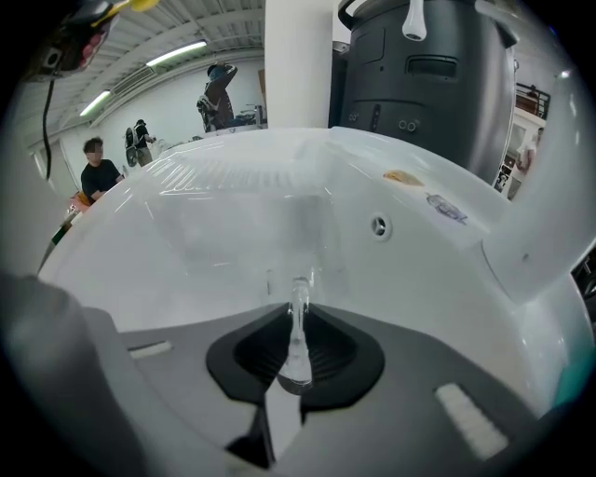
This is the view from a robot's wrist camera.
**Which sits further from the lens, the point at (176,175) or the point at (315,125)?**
The point at (315,125)

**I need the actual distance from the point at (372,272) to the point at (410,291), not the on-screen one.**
1.7 inches

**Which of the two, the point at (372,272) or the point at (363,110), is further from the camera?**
The point at (363,110)

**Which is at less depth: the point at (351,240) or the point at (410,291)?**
The point at (410,291)

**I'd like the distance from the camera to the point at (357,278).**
5.9 inches

